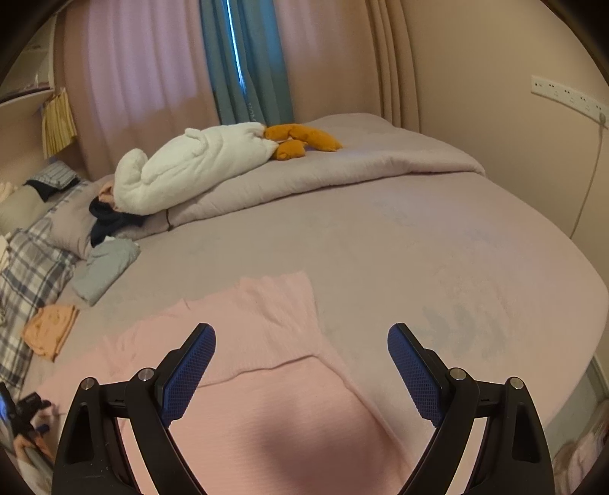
pixel [454, 261] distance from lens	0.362 meters.
pixel [260, 146] observed depth	0.692 meters.
pixel [474, 141] distance to camera	0.946 meters.
